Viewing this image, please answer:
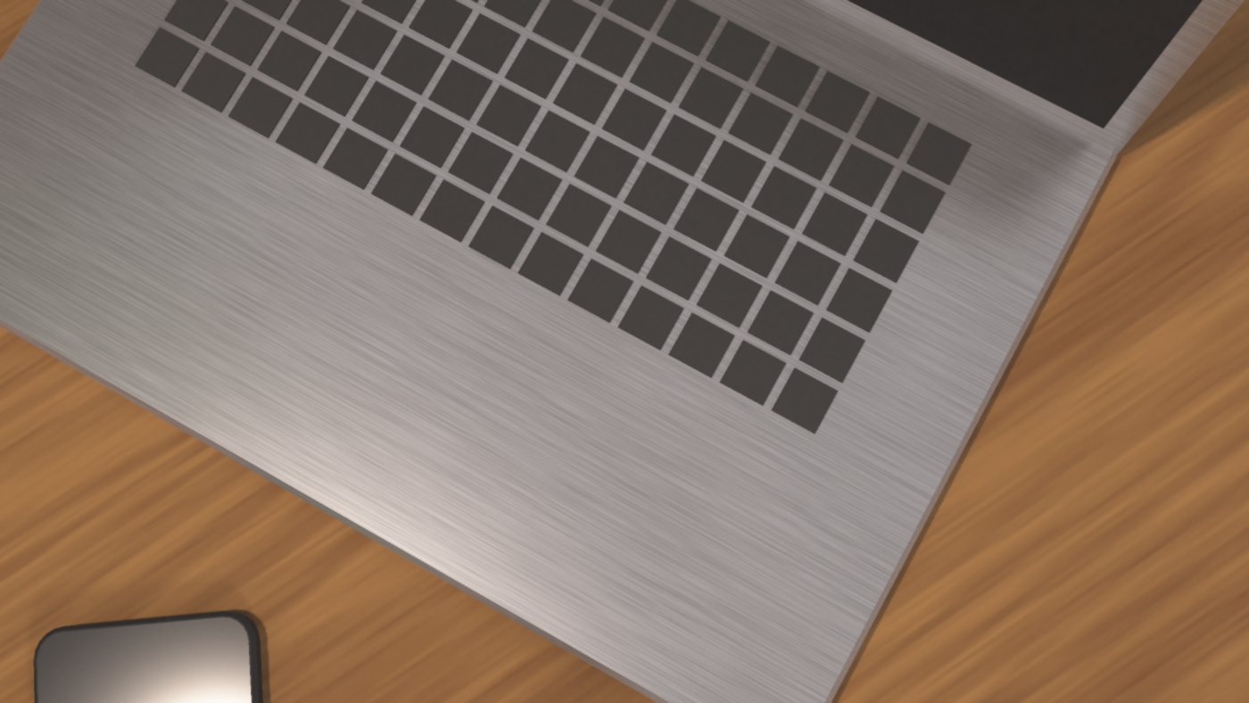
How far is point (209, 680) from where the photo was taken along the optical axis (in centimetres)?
48.9

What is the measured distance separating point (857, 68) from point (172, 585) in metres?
0.286

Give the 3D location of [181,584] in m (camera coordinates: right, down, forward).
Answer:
(-0.146, 0.077, 0.504)

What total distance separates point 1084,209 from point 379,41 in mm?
244

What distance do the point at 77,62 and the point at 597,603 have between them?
257mm

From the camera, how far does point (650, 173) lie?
51.0cm

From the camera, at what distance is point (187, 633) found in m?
0.492

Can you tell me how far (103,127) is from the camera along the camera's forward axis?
521 millimetres

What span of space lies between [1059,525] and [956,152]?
0.127 metres

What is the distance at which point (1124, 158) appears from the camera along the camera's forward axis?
20.43 inches

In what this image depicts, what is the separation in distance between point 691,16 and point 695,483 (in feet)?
0.523

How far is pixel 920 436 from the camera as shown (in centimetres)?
49.2

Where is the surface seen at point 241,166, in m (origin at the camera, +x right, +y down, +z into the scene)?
(-0.130, -0.063, 0.517)

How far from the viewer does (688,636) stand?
1.584 ft

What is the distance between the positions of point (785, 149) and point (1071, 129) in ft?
0.313

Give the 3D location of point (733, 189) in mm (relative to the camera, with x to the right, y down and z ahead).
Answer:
(36, -54, 508)

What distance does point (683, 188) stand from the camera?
509 millimetres

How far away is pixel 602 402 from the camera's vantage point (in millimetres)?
498

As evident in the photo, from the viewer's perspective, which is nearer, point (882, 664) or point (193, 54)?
point (882, 664)
